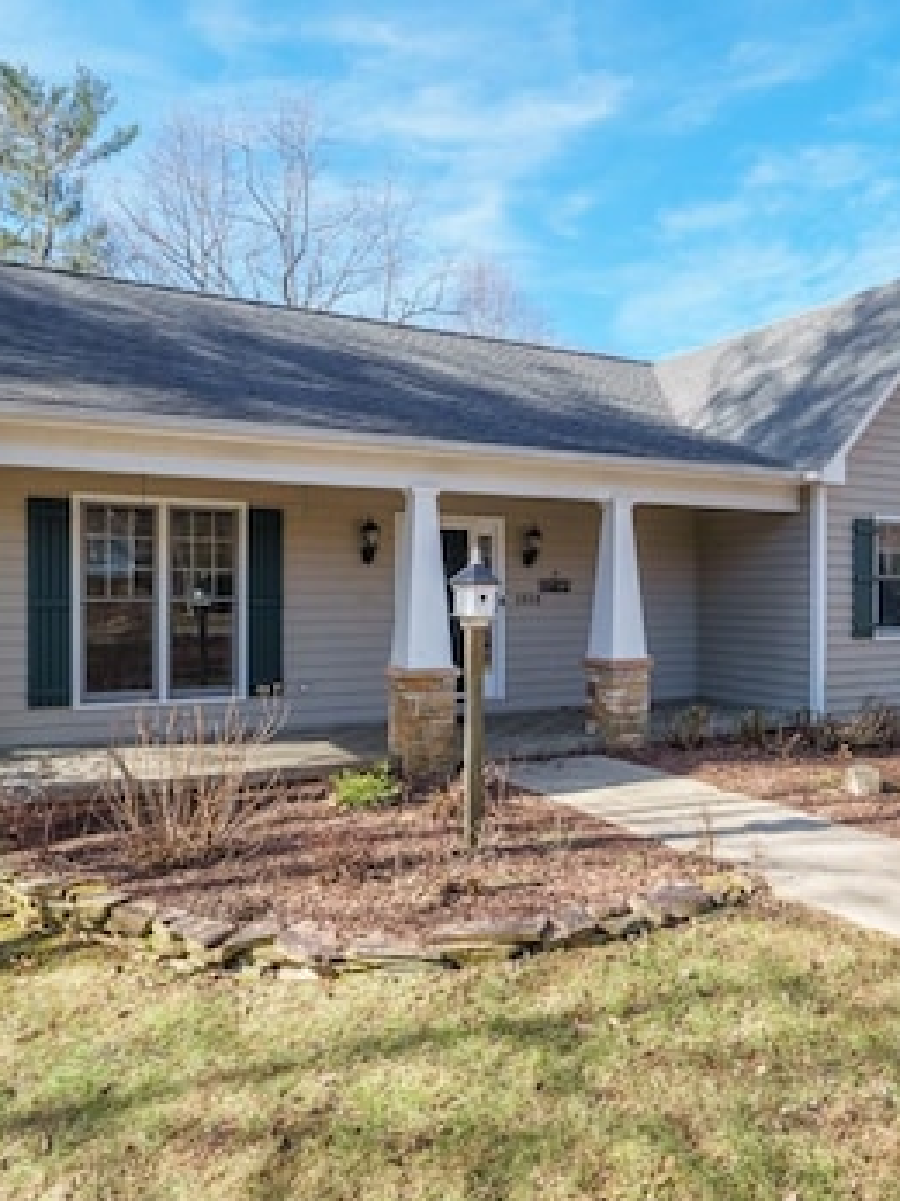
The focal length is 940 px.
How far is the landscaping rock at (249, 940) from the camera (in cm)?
426.6
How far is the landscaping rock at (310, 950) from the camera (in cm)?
416.4
